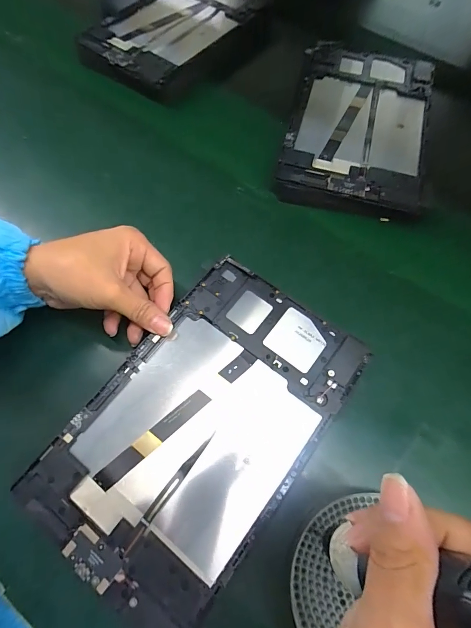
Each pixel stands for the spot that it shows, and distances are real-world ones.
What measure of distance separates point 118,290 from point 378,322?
224 mm

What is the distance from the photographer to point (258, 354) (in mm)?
263

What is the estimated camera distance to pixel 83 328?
11.23 inches

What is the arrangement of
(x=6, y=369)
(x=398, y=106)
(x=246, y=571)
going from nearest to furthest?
(x=246, y=571) → (x=6, y=369) → (x=398, y=106)

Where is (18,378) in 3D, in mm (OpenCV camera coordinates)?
(-181, 54, 274)

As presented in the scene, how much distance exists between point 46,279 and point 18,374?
0.331ft

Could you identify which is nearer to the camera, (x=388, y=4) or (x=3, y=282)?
(x=3, y=282)

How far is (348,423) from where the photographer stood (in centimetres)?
26.7

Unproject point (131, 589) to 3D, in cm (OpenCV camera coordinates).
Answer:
(-6.4, 17.0, 20.1)

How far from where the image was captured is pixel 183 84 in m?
0.417

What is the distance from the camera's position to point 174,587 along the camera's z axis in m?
0.201

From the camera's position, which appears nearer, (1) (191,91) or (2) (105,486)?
(2) (105,486)

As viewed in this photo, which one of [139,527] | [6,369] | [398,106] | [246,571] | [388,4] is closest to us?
[139,527]

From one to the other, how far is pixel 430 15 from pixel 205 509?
34.97 inches

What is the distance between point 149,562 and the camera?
0.678 feet

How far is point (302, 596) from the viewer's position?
0.218 metres

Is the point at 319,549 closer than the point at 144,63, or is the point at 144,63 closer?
the point at 319,549

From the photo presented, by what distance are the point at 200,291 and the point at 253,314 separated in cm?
4.9

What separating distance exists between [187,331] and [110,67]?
0.340 meters

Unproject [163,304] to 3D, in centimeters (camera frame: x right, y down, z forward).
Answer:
(-5.8, -0.7, 26.8)

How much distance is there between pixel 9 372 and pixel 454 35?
0.899 m

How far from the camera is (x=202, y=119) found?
446 millimetres

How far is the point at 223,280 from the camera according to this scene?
0.287 m
